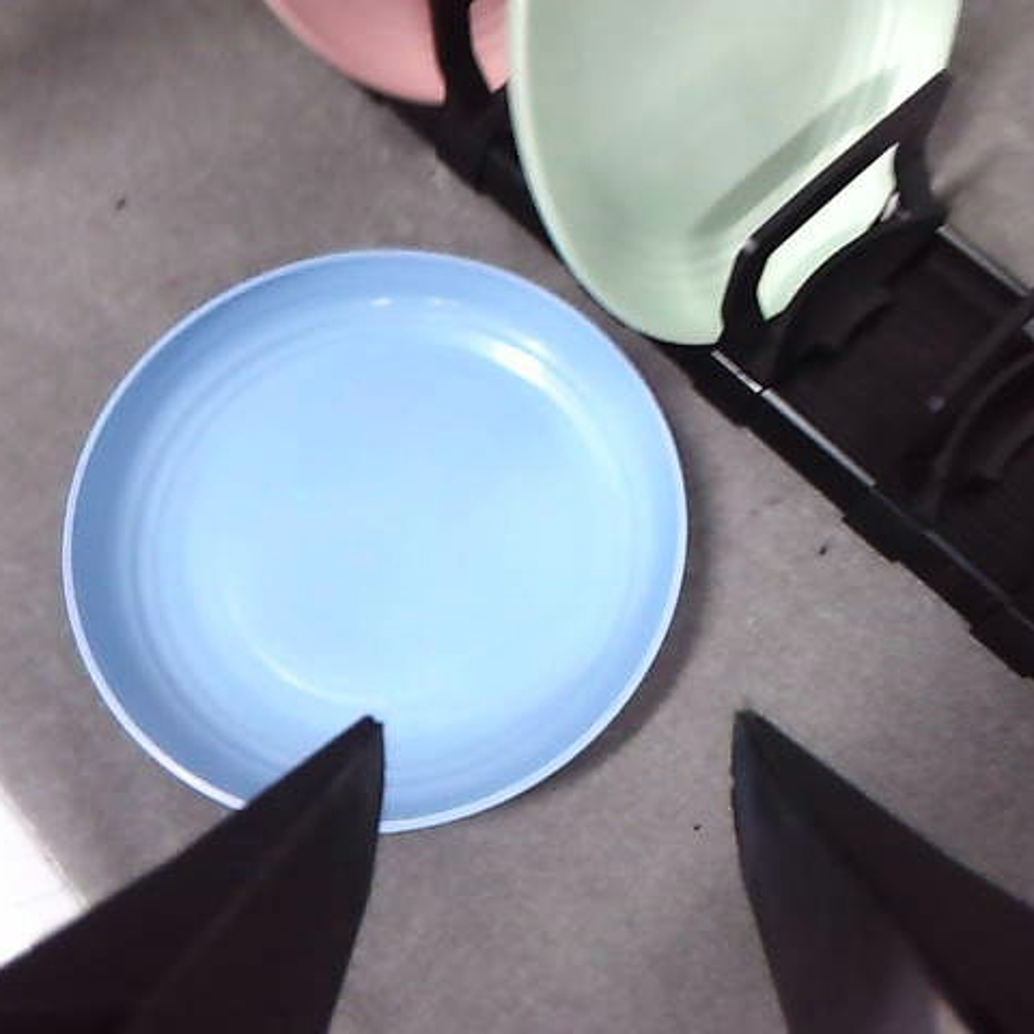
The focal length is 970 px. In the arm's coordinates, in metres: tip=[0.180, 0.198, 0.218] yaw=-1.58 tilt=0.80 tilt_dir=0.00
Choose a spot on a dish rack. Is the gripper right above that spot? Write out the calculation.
Dish rack: at (953, 399)
Spot straight below the gripper: (557, 872)
Offset right in the image ≈ 0.119 m
Offset up in the image ≈ 0.131 m
Image right, in the arm's axes = (cos(yaw), sin(yaw)) = (cos(-1.58), sin(-1.58)) = (-0.009, -1.000)
Image up, in the arm's axes = (-sin(yaw), cos(yaw)) = (1.000, -0.009)
Move = offset right × image right + offset up × image up = 0.119 × (-0.009, -1.000) + 0.131 × (1.000, -0.009) = (0.130, -0.120) m
Goal = tip + move = (0.180, 0.198) + (0.130, -0.120) = (0.310, 0.078) m
Distance to move = √(0.130² + (-0.120)²) = 0.177 m
Lined up (within 0.02 m)? 0.177 ≥ 0.02, so no
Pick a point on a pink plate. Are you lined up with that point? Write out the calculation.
Pink plate: at (378, 42)
Spot straight below the gripper: (557, 872)
Offset right in the image ≈ -0.070 m
Offset up in the image ≈ 0.288 m
Image right, in the arm's axes = (cos(yaw), sin(yaw)) = (cos(-1.58), sin(-1.58)) = (-0.009, -1.000)
Image up, in the arm's axes = (-sin(yaw), cos(yaw)) = (1.000, -0.009)
Move = offset right × image right + offset up × image up = -0.070 × (-0.009, -1.000) + 0.288 × (1.000, -0.009) = (0.289, 0.067) m
Goal = tip + move = (0.180, 0.198) + (0.289, 0.067) = (0.469, 0.265) m
Distance to move = √(0.289² + 0.067²) = 0.297 m
Lined up (within 0.02 m)? 0.297 ≥ 0.02, so no
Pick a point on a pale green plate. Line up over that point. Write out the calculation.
Pale green plate: at (671, 117)
Spot straight below the gripper: (557, 872)
Offset right in the image ≈ 0.037 m
Offset up in the image ≈ 0.236 m
Image right, in the arm's axes = (cos(yaw), sin(yaw)) = (cos(-1.58), sin(-1.58)) = (-0.009, -1.000)
Image up, in the arm's axes = (-sin(yaw), cos(yaw)) = (1.000, -0.009)
Move = offset right × image right + offset up × image up = 0.037 × (-0.009, -1.000) + 0.236 × (1.000, -0.009) = (0.236, -0.039) m
Goal = tip + move = (0.180, 0.198) + (0.236, -0.039) = (0.416, 0.159) m
Distance to move = √(0.236² + (-0.039)²) = 0.239 m
Lined up to begin with (within 0.02 m)? 0.239 ≥ 0.02, so no
